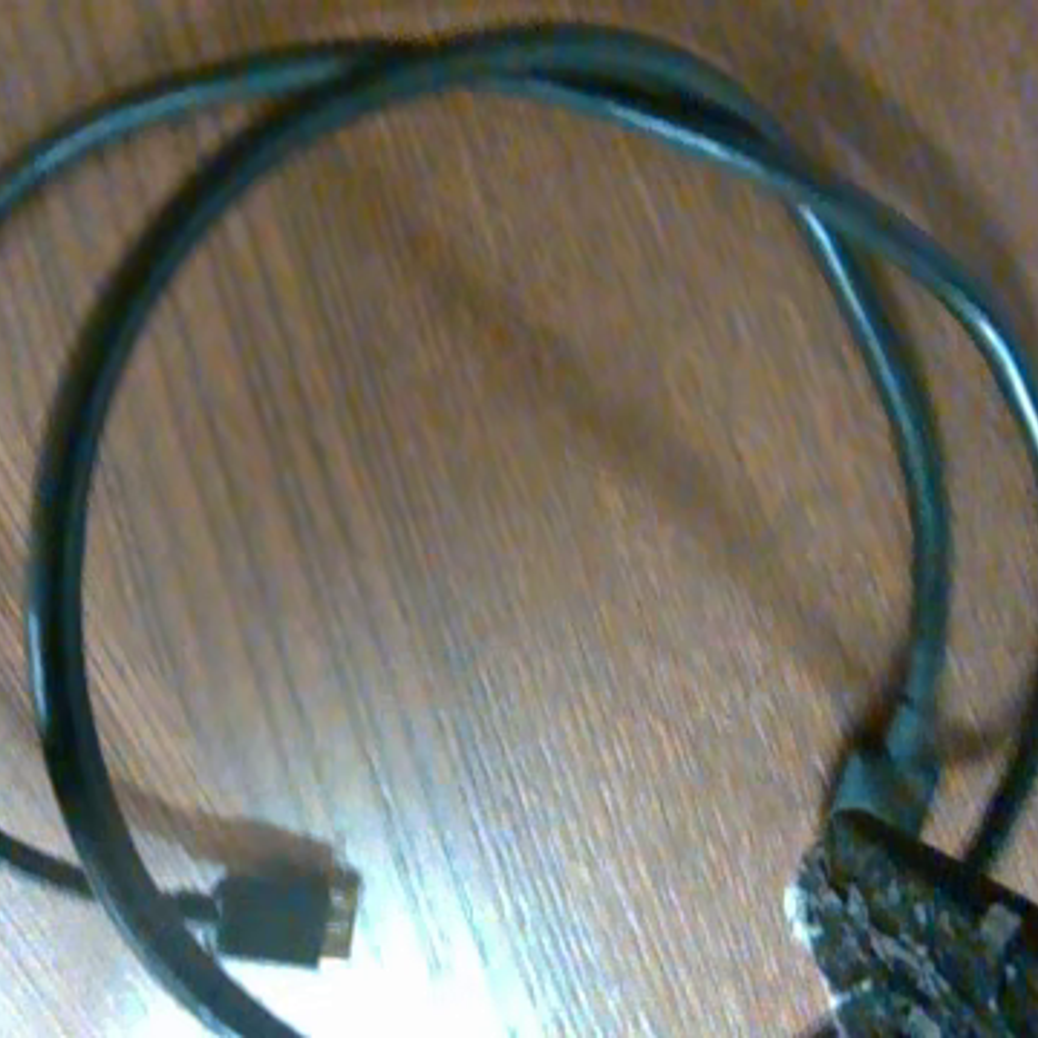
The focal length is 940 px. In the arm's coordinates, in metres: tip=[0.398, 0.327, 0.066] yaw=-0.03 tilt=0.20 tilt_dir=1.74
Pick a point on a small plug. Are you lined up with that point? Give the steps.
Small plug: pixel (286, 912)
Going straight down, the gripper lands at: (394, 599)
Error right in the picture ≈ -0.021 m
Error up in the picture ≈ -0.067 m
Picture right, in the arm's axes = (cos(yaw), sin(yaw)) = (cos(-0.03), sin(-0.03)) = (1.000, -0.030)
Picture up, in the arm's axes = (-sin(yaw), cos(yaw)) = (0.030, 1.000)
Move = error right × picture right + error up × picture up = -0.021 × (1.000, -0.030) + (-0.067) × (0.030, 1.000) = (-0.023, -0.066) m
New position = tip + move = (0.398, 0.327) + (-0.023, -0.066) = (0.375, 0.261) m
Distance to move = √((-0.023)² + (-0.066)²) = 0.070 m
Lined up (within 0.02 m)? 0.070 ≥ 0.02, so no
